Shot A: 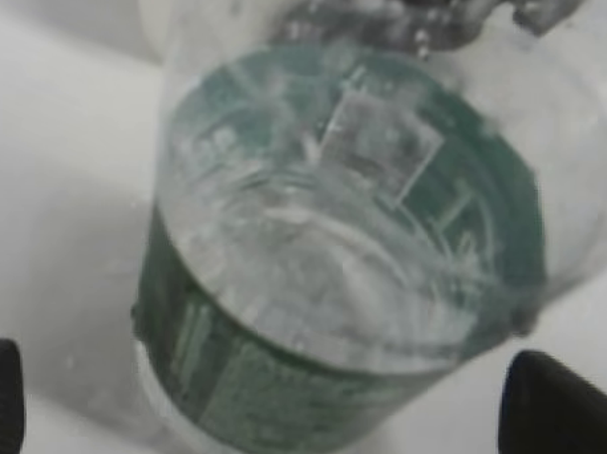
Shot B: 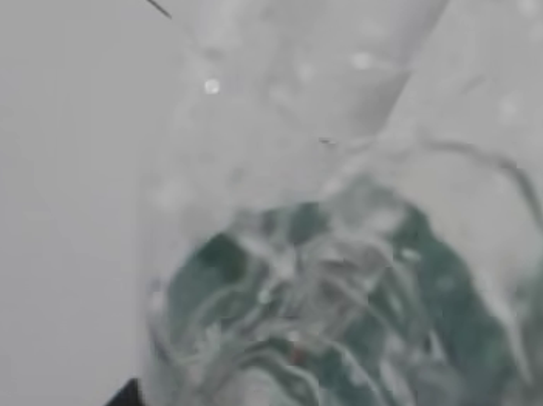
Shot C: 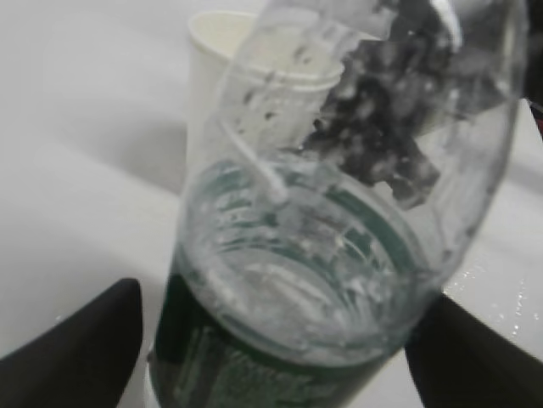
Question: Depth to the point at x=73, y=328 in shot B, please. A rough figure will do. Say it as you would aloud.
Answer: thirty-nine centimetres

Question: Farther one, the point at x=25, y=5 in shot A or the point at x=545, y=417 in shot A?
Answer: the point at x=25, y=5 in shot A

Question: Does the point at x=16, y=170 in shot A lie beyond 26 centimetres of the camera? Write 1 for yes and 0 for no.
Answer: 0

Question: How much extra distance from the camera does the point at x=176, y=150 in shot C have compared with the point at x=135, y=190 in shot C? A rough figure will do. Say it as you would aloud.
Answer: four centimetres

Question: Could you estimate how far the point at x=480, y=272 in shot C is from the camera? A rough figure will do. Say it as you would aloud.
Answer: twenty-four centimetres

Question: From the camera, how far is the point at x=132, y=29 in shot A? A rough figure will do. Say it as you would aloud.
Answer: twenty-one centimetres

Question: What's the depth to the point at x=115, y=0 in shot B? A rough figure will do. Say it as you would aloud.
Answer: forty-one centimetres

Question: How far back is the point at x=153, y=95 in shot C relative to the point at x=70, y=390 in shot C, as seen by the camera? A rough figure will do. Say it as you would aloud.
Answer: twenty-one centimetres

